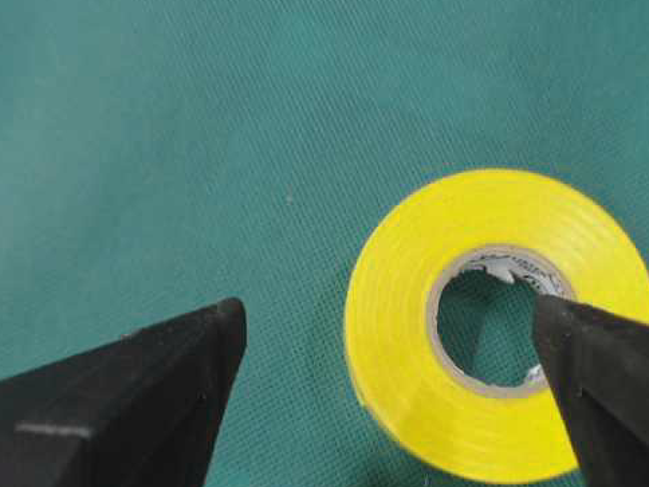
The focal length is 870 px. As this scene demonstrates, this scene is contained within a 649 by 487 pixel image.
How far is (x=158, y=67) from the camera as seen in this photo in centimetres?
23.3

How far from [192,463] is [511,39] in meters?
0.157

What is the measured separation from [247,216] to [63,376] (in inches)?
4.81

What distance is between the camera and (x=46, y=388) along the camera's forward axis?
10.0cm

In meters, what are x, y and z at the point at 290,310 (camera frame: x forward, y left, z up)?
(0.219, 0.009, -0.017)

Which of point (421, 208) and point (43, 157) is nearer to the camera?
point (421, 208)

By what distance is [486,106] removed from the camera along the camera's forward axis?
9.15 inches

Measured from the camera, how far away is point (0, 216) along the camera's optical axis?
0.223 m

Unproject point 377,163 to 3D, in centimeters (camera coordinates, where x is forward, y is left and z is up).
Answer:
(22.8, -1.4, 2.1)

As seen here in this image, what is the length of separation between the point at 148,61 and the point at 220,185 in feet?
0.129

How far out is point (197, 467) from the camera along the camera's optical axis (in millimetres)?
128

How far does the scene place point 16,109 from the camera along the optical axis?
0.230m

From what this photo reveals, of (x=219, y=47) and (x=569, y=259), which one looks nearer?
(x=569, y=259)

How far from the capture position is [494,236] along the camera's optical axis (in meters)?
0.203

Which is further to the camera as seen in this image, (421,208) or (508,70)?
(508,70)

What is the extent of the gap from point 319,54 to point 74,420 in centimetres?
16.2

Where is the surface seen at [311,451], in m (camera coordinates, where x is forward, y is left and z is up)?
(0.211, 0.003, -0.051)

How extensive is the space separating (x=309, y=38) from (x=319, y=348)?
83 millimetres

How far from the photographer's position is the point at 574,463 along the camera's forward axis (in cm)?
19.2

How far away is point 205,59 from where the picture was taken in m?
0.234
